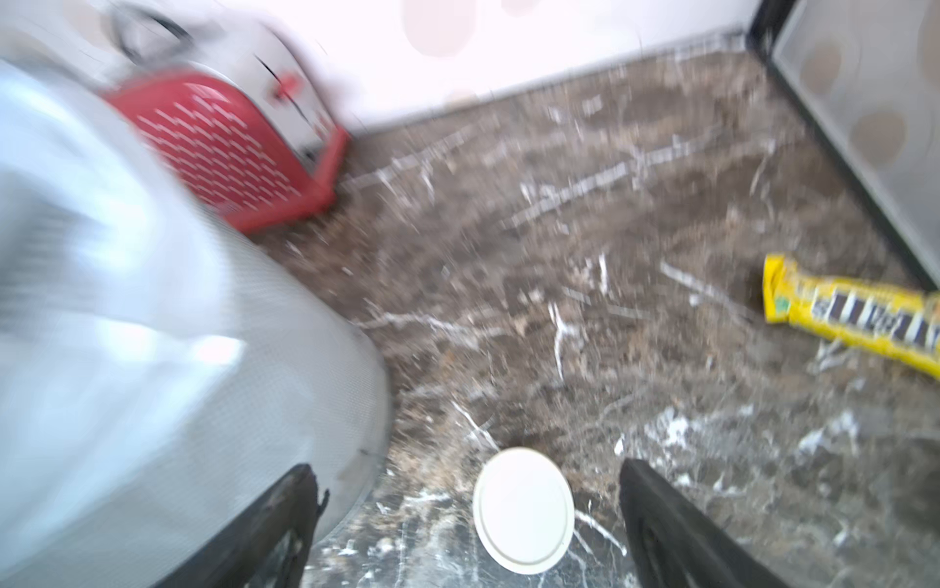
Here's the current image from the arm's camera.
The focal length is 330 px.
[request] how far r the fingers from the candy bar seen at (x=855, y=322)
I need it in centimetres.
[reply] ~33.8 cm
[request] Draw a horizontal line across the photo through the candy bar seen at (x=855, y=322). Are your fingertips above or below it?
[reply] below
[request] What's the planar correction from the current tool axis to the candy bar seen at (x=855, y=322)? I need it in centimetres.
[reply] right 29.6 cm, down 4.4 cm
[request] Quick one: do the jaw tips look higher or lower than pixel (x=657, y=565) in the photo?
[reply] higher
